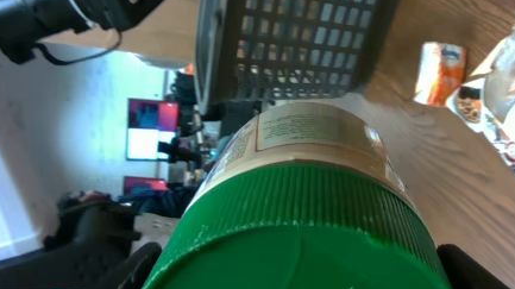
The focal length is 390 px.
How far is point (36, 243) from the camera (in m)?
0.395
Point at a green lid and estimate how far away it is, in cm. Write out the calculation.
Pixel: (299, 259)
Edge pixels: (164, 250), (434, 250)
Size in the image = 434 − 164 = 270 px
Real size ≈ 5.7 cm
Distance from the camera = focal length × real size ÷ size in the image = 390 × 5.7 ÷ 270 = 8.2 cm
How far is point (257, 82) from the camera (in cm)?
59.0
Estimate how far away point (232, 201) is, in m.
0.083
